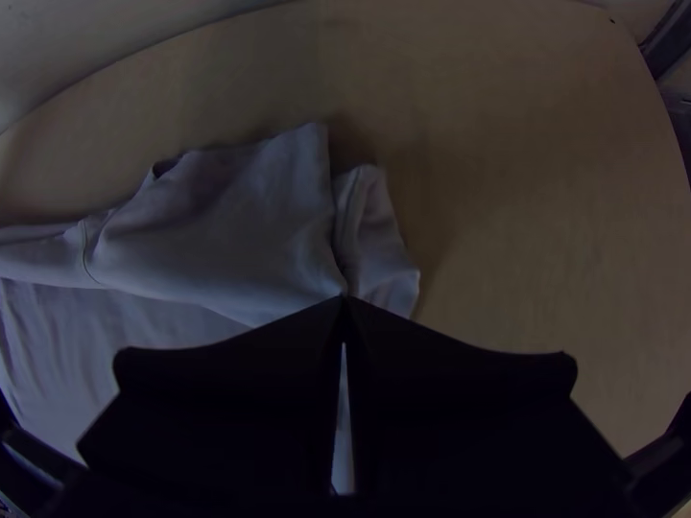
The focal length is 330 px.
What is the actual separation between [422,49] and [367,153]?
0.321 ft

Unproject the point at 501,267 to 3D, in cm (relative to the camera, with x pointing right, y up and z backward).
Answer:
(9.7, -0.7, -19.1)

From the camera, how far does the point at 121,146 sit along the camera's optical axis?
0.232 metres

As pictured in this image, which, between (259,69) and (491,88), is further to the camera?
(259,69)

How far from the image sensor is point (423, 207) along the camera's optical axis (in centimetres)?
19.9

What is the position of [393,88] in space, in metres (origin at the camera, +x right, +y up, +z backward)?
(0.033, 0.117, -0.206)

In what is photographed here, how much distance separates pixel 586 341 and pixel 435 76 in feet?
0.713

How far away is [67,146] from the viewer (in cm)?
24.4

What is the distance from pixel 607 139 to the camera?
183 mm

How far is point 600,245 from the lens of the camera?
0.181 meters

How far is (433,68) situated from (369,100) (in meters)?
0.055

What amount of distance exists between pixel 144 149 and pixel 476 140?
0.848ft

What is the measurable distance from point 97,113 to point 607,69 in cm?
49.2

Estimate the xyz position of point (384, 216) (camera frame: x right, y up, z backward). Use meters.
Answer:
(0.022, 0.024, -0.181)

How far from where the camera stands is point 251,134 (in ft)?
0.707

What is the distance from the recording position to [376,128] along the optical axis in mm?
205

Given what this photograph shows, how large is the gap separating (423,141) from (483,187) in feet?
0.161

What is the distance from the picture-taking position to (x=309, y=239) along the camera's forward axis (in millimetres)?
176

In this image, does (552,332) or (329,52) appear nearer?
(552,332)

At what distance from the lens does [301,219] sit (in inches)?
7.05
